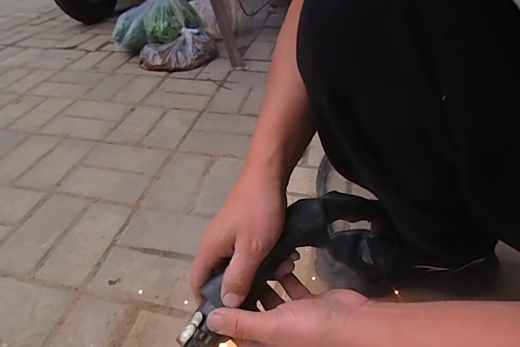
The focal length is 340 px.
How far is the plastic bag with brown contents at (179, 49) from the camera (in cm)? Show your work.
Opposite edges: (141, 67), (211, 36)
Physical size: about 26.3 cm
Apparent size = sqrt((211 - 141)^2 + (67 - 36)^2) = 77 px
Depth = focal length * physical size / apparent size = 340 * 26.3 / 77 = 116.1 cm
